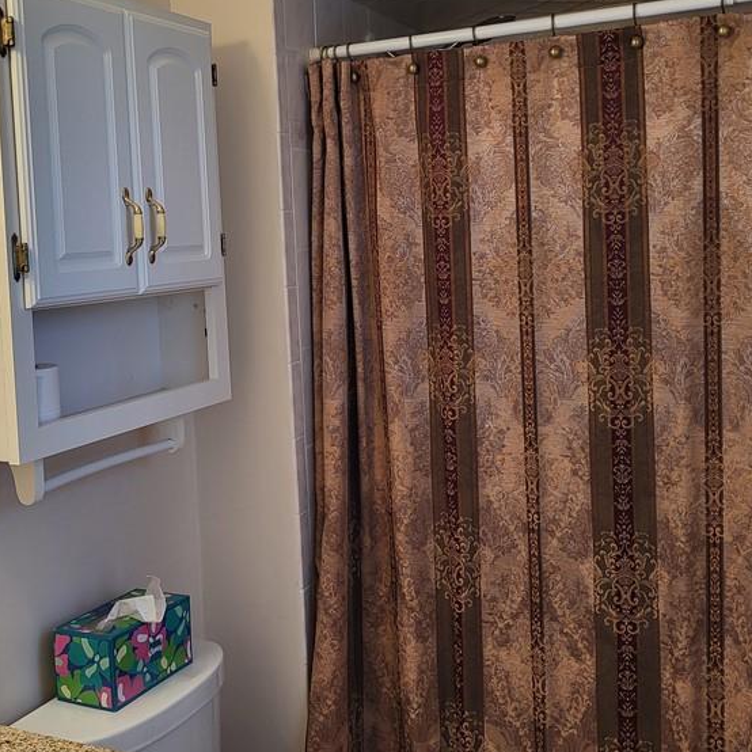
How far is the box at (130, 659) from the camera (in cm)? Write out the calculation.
Opposite edges: (51, 652), (193, 652)
Physical size ≈ 24.1 cm
Size in pixels = 193 − 51 = 142 px
Focal length ≈ 1040 px
Distance from the camera = focal length × physical size ÷ size in pixels = 1040 × 24.1 ÷ 142 = 176.5 cm
